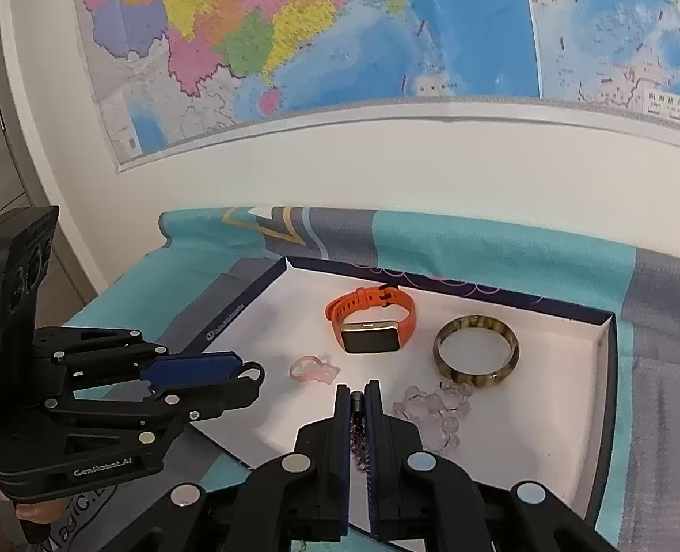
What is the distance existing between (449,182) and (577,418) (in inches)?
8.89

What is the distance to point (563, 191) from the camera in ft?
0.813

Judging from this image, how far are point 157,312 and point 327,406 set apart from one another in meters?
0.268

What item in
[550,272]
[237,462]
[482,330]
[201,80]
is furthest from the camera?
[201,80]

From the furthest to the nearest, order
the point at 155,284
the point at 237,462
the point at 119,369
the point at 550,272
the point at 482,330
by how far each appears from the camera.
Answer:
the point at 155,284
the point at 550,272
the point at 482,330
the point at 237,462
the point at 119,369

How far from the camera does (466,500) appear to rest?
58mm

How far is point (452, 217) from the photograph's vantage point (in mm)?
315

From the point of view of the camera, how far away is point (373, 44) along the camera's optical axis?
0.266 meters

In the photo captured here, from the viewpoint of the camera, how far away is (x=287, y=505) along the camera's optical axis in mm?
63

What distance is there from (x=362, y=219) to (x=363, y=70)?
152mm

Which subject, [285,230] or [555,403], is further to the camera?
[285,230]

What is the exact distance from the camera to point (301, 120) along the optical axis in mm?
355

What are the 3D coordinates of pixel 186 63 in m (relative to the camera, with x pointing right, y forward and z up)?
(-0.209, 0.384, 0.293)

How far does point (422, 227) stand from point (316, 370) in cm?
16.8

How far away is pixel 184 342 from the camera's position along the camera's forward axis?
0.322 metres

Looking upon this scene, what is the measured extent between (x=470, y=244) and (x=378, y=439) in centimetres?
25.3

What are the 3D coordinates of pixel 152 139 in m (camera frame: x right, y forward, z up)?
(-0.325, 0.522, 0.244)

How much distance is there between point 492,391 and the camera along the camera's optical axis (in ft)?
0.670

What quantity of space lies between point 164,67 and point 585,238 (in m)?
0.566

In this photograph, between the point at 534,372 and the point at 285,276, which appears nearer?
the point at 534,372

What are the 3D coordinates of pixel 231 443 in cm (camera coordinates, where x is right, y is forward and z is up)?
(-7.6, 21.7, -11.4)

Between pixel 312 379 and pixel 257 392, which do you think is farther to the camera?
pixel 312 379

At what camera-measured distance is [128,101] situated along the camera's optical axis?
0.501m
